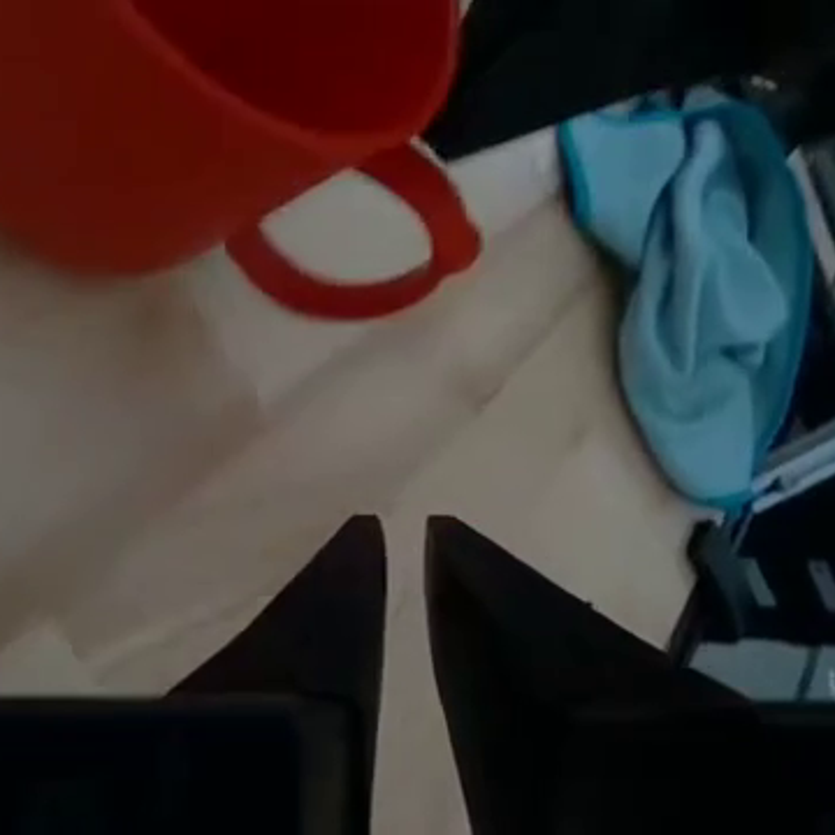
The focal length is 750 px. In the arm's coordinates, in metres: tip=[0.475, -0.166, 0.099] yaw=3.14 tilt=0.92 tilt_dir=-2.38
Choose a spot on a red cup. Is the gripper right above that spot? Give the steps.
Red cup: at (128, 124)
Where the gripper would land: (102, 572)
Offset right in the picture ~ -0.037 m, after correcting for the viewing angle (in raw pixels, the point is right of the landing spot)
Offset up in the picture ~ 0.066 m
Picture right, in the arm's axes = (cos(yaw), sin(yaw)) = (cos(3.14), sin(3.14)) = (-1.000, 0.002)
Picture up, in the arm's axes = (-sin(yaw), cos(yaw)) = (-0.002, -1.000)
Move = offset right * picture right + offset up * picture up = -0.037 * (-1.000, 0.002) + 0.066 * (-0.002, -1.000) = (0.037, -0.066) m
Target = tip + move = (0.475, -0.166) + (0.037, -0.066) = (0.512, -0.232) m
Distance to move = sqrt(0.037**2 + (-0.066)**2) = 0.076 m
Lined up (within 0.02 m)? 0.076 >= 0.02, so no
